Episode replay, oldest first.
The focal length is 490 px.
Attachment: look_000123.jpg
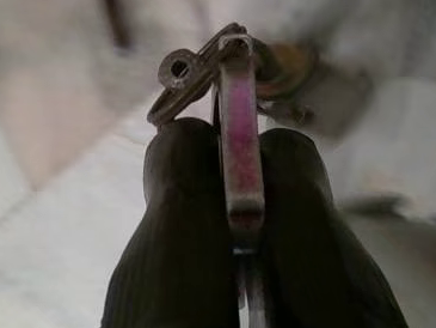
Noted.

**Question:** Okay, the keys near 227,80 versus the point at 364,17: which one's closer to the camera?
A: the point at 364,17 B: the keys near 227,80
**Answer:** B

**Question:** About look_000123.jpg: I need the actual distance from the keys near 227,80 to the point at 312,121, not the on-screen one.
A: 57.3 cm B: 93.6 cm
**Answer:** A

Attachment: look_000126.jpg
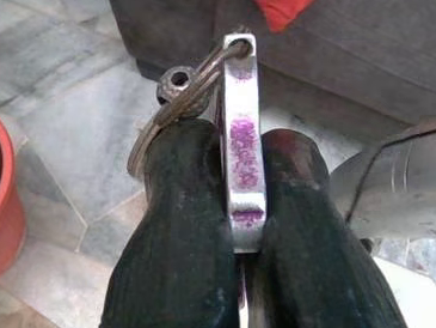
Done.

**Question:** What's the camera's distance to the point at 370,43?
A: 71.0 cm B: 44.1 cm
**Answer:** A

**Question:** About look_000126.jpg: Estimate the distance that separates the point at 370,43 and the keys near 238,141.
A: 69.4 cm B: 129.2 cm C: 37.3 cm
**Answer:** A

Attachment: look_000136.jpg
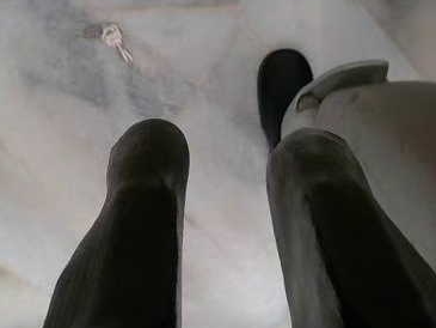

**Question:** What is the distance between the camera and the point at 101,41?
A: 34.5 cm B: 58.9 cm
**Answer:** B

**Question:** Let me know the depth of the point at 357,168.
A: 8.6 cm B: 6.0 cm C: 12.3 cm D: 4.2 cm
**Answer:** A

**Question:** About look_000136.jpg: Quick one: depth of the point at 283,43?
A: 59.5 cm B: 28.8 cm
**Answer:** A

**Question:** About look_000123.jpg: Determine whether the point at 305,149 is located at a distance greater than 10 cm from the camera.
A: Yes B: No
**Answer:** B

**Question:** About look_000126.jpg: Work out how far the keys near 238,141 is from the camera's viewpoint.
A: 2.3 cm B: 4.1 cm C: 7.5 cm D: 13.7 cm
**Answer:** C

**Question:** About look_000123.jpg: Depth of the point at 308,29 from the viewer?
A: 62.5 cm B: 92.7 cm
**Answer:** A

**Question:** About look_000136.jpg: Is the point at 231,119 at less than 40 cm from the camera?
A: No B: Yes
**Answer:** A

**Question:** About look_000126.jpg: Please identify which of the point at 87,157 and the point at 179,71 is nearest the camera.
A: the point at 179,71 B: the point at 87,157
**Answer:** A

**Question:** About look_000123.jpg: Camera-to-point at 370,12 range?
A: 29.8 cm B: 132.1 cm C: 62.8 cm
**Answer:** C

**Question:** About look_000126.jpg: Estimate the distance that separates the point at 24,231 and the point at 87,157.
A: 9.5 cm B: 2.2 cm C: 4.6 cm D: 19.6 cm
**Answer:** D

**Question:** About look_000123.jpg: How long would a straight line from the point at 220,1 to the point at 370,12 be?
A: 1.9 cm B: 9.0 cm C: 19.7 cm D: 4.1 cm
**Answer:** C

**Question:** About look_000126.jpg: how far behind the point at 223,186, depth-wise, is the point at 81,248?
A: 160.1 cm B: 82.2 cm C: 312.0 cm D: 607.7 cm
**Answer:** B

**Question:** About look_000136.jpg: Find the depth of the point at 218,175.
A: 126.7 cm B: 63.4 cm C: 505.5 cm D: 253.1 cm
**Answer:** B

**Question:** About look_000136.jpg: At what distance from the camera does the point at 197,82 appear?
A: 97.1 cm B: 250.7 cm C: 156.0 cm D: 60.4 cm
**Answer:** D

